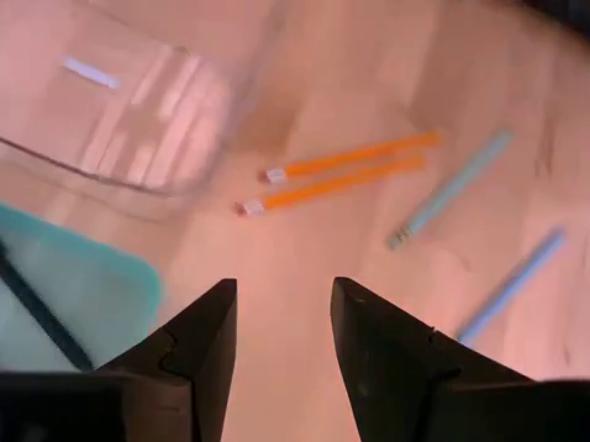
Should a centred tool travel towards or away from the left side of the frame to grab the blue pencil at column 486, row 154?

Away from.

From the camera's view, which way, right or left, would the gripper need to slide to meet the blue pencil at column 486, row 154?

Right.

